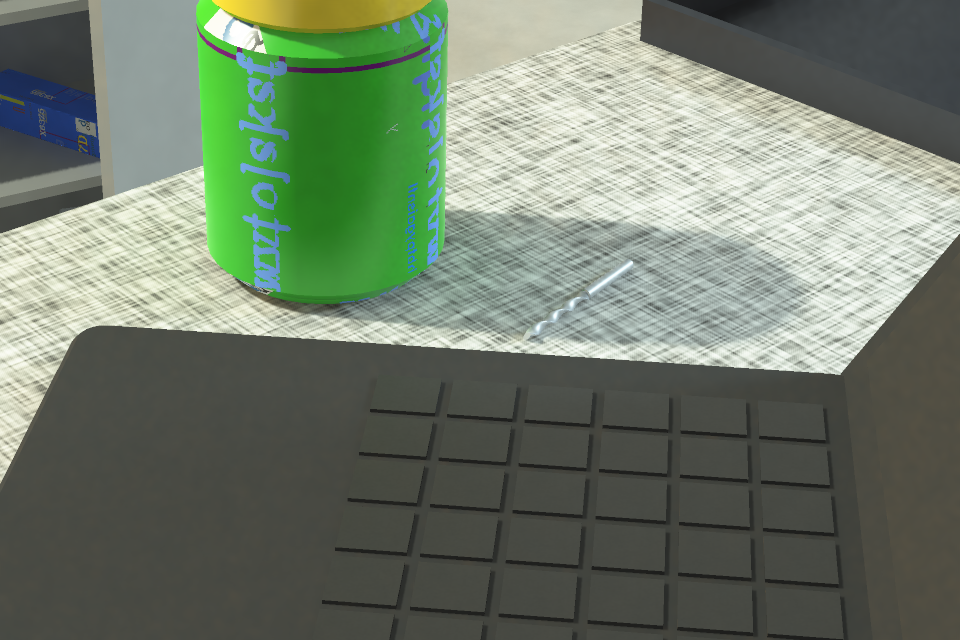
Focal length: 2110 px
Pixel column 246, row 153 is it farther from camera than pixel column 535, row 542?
yes
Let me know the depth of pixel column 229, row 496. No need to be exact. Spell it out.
four hundred eighty-six millimetres
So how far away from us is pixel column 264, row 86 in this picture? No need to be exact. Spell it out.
five hundred fifty millimetres
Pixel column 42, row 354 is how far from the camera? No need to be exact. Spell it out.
five hundred sixty-one millimetres
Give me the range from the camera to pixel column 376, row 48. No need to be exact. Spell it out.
five hundred forty-seven millimetres
